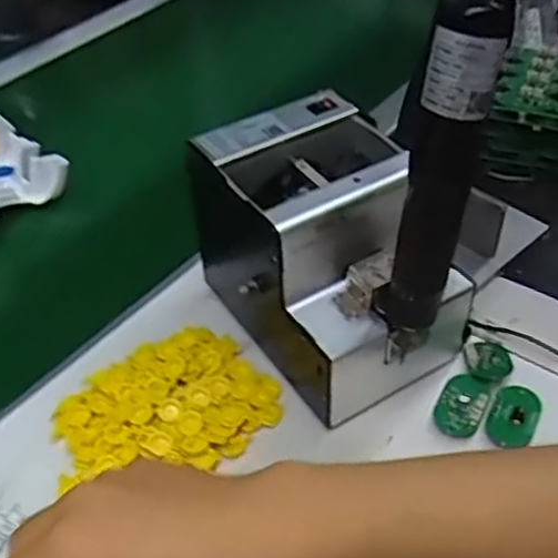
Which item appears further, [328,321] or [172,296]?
[172,296]

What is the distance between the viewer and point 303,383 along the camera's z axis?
536 mm

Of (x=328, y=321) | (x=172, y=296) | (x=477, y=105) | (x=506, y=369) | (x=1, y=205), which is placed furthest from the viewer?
(x=1, y=205)

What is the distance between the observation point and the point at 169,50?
114.7cm

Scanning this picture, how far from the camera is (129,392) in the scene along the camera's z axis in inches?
20.61

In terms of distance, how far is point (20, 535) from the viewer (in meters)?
0.356

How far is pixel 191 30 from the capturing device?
1121mm

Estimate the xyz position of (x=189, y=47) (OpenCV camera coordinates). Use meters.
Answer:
(-0.135, -0.350, 1.146)

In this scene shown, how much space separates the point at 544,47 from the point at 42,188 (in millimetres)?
527

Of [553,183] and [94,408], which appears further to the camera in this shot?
[553,183]

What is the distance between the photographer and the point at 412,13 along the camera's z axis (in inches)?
43.89

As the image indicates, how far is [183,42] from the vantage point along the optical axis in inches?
44.84

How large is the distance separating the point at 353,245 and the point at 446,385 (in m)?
0.127

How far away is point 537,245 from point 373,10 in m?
0.641

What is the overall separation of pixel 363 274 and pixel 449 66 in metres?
0.161

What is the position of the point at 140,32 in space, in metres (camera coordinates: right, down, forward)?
(-0.204, -0.363, 1.123)

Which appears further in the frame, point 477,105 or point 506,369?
point 506,369

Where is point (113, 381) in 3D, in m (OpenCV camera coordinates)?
(-0.121, 0.075, 0.539)

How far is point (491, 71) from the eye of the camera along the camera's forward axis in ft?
1.198

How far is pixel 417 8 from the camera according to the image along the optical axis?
1098 millimetres

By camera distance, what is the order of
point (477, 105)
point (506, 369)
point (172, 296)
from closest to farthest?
point (477, 105) → point (506, 369) → point (172, 296)

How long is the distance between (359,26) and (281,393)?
0.829m

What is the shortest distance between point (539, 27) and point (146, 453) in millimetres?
614
